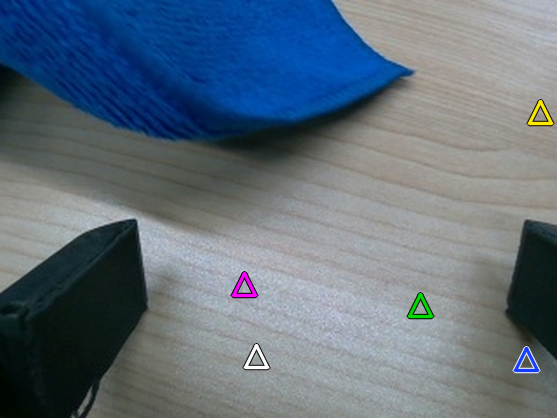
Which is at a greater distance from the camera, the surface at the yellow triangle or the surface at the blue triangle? surface at the yellow triangle
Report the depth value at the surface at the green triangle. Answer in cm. 9.5
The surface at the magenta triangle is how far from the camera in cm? 9.9
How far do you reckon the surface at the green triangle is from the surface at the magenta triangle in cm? 4.5
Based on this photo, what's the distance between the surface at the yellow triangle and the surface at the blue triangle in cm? 8.0
